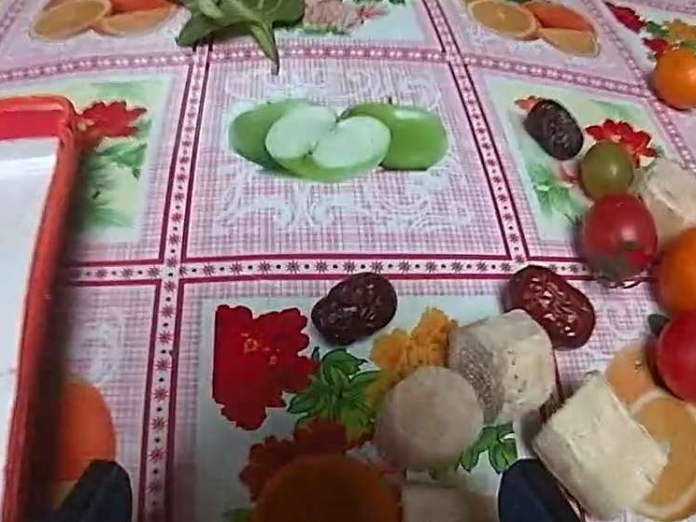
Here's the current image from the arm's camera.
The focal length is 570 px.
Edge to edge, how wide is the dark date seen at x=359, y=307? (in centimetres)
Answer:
1.8cm
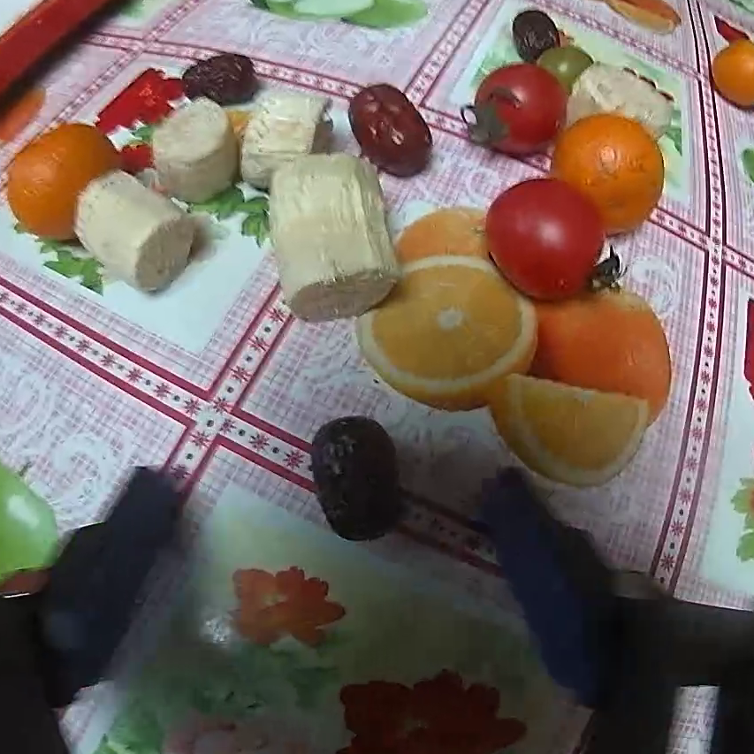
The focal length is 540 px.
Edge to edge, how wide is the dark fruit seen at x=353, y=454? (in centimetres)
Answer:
1.7cm
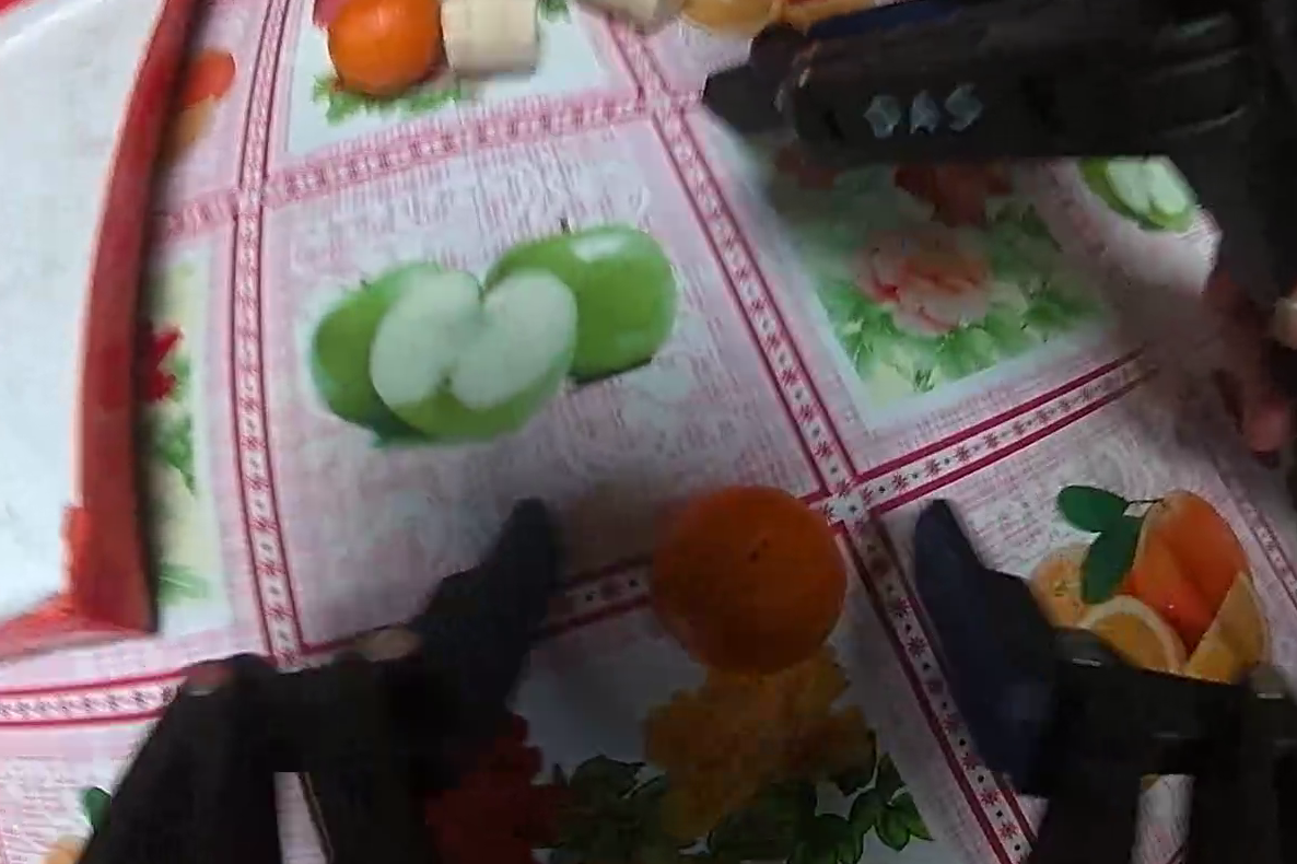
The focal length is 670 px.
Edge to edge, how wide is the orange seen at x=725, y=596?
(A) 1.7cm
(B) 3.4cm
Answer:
(B) 3.4cm
